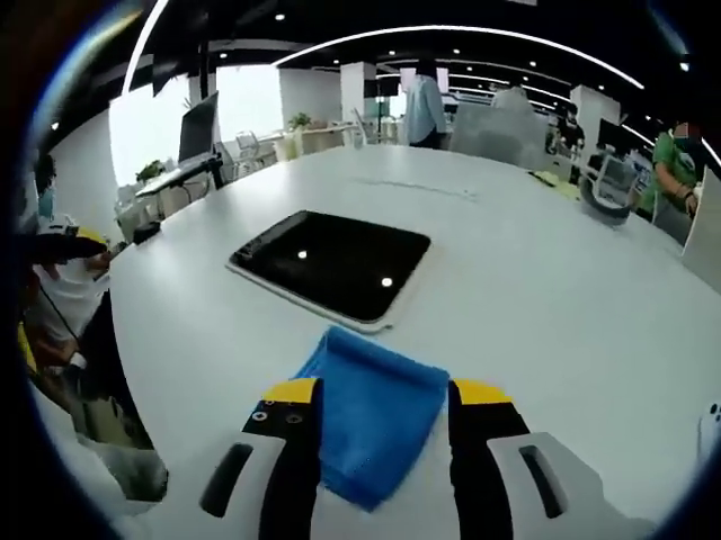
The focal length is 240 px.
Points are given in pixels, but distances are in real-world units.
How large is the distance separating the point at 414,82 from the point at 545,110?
4.790 metres

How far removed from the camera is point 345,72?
4501 millimetres

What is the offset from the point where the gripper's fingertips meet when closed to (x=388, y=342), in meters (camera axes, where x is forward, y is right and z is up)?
(0.055, 0.000, 0.002)

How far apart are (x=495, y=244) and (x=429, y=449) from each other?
0.267 meters

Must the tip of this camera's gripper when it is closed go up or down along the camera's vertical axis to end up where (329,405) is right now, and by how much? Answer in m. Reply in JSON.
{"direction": "down", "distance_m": 0.030}

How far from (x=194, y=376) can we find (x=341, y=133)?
482.2cm

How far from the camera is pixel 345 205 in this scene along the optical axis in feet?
1.332

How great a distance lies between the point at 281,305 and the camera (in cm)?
21.8

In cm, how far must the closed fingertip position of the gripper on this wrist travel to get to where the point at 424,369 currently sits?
3.0

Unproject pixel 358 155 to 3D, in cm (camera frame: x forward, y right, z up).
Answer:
(82.0, -5.8, 45.4)

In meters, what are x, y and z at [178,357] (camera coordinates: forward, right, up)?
(0.162, -0.190, -0.080)

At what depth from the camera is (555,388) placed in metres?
0.130

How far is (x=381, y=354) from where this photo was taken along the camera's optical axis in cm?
15.5

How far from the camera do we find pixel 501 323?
0.189 m

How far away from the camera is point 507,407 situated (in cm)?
7.2

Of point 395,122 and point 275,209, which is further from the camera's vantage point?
point 395,122

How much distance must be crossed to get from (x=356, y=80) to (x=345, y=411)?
6.712 m

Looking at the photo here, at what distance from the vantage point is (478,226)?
33.4 cm

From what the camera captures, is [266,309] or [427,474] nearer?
[427,474]

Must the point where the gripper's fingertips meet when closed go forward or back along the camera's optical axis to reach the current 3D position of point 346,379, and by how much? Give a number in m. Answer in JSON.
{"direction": "forward", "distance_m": 0.023}

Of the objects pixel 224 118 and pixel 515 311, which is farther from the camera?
pixel 224 118

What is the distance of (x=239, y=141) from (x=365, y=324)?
4334 mm

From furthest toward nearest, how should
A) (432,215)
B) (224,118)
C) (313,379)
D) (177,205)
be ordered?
(224,118)
(177,205)
(432,215)
(313,379)

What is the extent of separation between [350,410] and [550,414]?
0.480 ft

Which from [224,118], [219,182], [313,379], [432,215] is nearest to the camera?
[313,379]

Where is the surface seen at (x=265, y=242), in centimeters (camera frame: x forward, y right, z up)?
(30.8, -15.3, 4.6)

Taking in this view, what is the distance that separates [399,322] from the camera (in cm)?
19.9
